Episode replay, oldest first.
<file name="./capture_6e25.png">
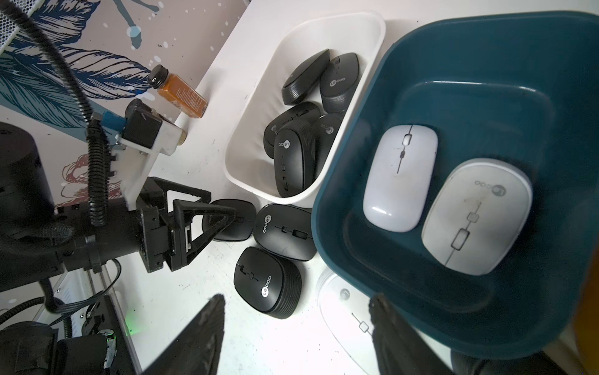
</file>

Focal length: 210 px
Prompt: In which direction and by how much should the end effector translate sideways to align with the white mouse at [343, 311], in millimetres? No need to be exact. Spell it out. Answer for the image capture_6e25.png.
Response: Forty-one millimetres right.

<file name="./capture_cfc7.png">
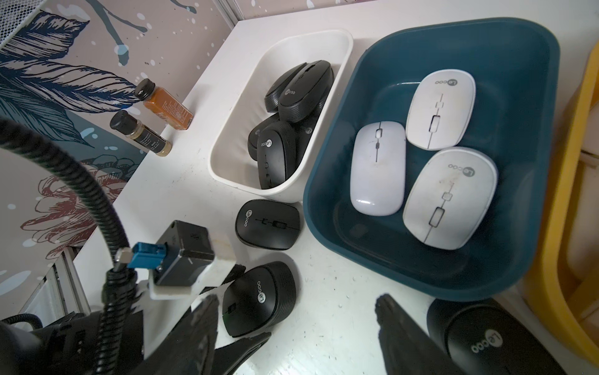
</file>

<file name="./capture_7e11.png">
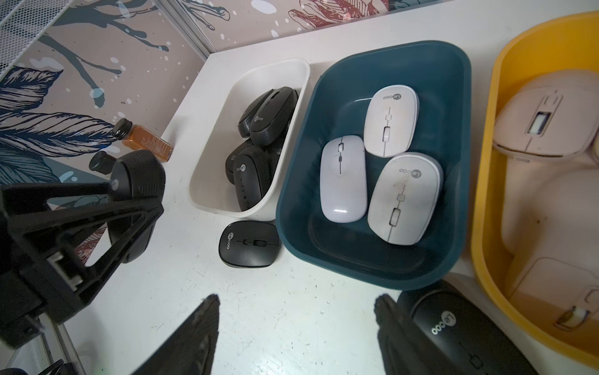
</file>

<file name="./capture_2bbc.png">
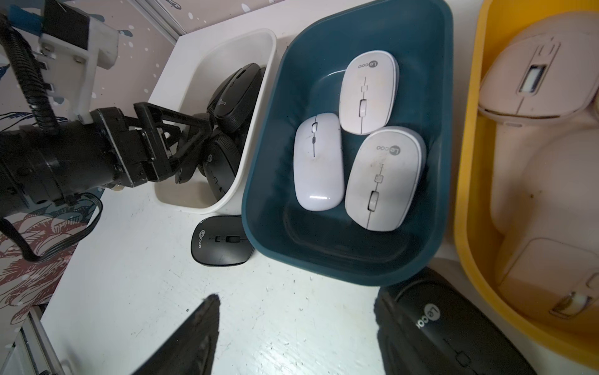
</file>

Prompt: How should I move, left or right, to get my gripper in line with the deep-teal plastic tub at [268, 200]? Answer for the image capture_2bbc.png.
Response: Left.

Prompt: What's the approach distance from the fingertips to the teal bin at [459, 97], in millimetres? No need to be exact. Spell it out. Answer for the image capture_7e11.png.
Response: One hundred fifty-one millimetres.

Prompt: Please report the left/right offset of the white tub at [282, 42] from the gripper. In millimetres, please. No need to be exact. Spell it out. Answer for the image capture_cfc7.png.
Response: Twenty-eight millimetres left.

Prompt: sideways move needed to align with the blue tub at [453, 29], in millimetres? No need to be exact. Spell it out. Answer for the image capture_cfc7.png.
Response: One hundred fifty-seven millimetres right.

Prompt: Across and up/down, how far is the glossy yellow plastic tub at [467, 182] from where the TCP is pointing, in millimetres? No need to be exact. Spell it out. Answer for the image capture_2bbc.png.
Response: One hundred two millimetres right and thirty-three millimetres up.

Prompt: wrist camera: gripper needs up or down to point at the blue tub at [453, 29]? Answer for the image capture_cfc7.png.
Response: Up.

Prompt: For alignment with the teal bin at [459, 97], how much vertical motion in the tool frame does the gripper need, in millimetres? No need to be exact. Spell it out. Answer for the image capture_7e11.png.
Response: Sixty-eight millimetres up.

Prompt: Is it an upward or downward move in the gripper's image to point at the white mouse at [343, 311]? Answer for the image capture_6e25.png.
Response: Down.

